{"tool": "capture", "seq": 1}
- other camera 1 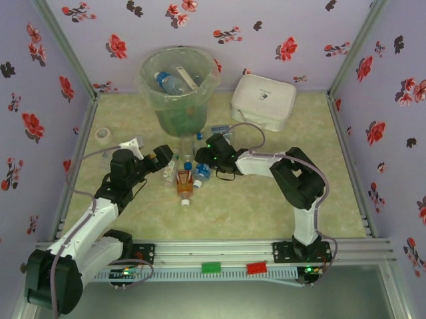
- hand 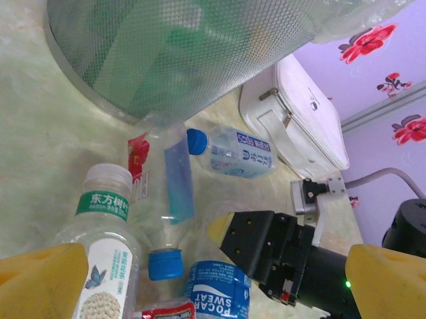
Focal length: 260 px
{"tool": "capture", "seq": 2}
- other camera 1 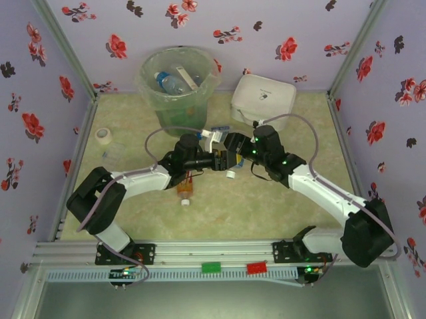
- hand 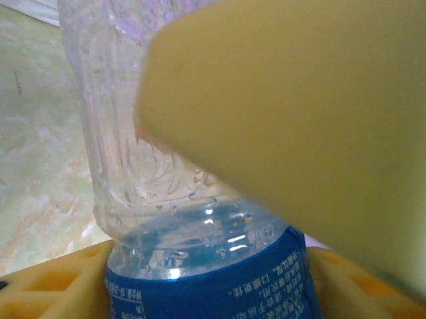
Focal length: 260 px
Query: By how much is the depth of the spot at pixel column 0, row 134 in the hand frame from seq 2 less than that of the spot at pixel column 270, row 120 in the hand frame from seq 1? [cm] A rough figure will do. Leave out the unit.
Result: 25
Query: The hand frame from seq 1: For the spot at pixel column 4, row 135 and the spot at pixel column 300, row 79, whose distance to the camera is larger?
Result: spot at pixel column 300, row 79
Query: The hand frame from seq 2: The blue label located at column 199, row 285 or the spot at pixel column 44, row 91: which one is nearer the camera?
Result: blue label located at column 199, row 285
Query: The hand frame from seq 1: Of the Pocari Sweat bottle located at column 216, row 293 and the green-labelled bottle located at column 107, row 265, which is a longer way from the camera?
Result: Pocari Sweat bottle
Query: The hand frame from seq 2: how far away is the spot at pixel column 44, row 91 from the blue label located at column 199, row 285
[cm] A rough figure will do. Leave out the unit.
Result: 28
